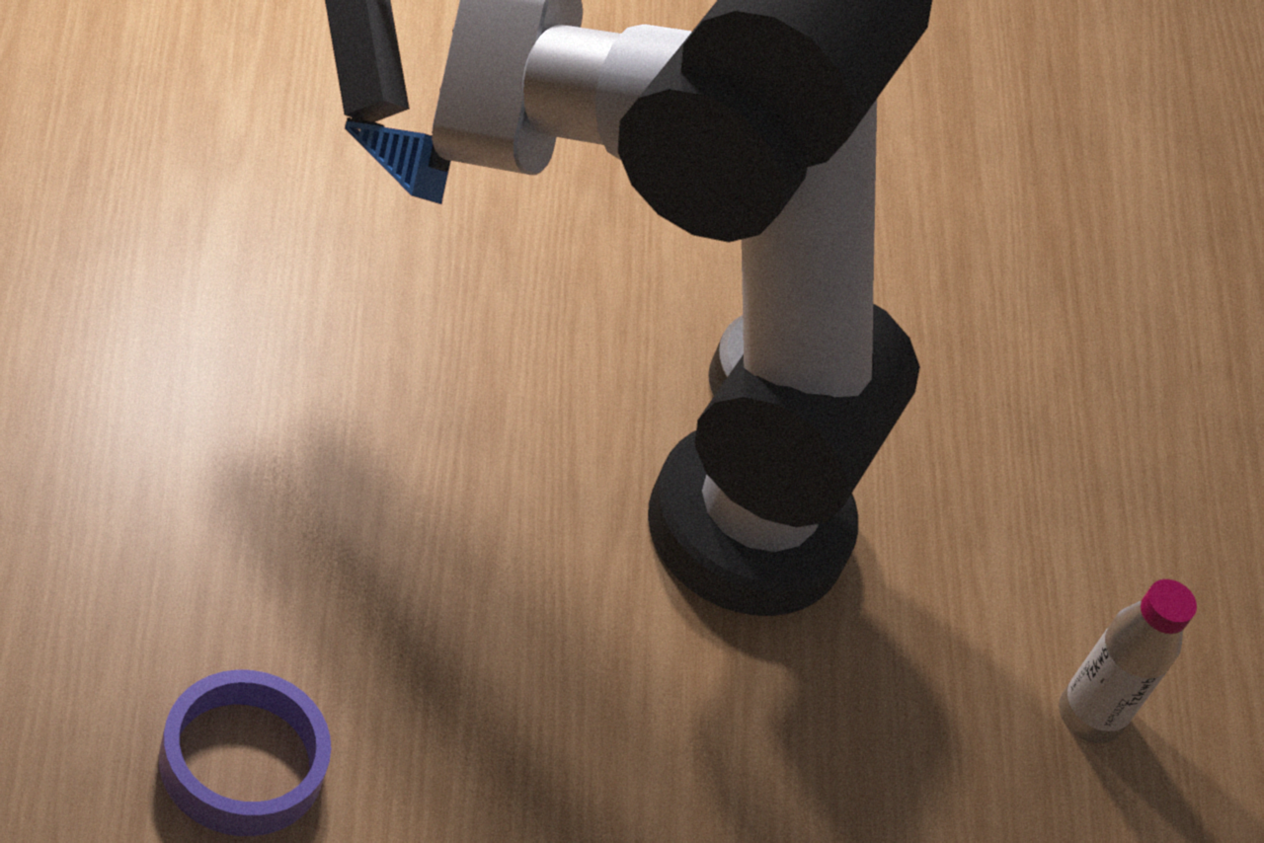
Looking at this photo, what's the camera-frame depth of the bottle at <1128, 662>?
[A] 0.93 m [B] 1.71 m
[B] 1.71 m
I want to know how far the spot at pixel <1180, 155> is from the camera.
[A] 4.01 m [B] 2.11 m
[B] 2.11 m
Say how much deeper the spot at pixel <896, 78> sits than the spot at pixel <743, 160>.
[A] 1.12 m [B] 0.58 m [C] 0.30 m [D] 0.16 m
[B] 0.58 m
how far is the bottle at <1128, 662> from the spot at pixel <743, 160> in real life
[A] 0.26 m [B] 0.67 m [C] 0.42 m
[C] 0.42 m
